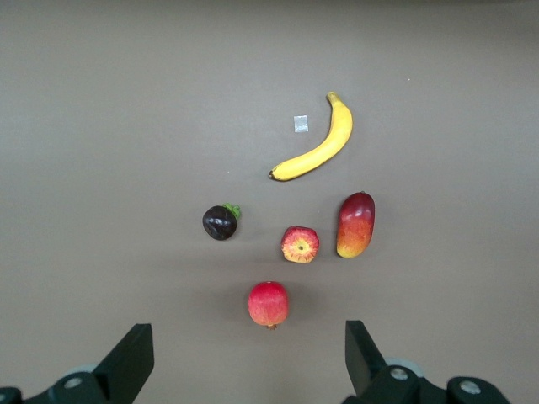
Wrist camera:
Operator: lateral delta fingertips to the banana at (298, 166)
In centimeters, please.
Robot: Right 5.6 cm.
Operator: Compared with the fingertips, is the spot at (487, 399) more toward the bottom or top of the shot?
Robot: Bottom.
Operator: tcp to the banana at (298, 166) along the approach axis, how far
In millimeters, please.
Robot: 420 mm.
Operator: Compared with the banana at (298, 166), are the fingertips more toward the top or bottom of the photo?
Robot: Bottom.
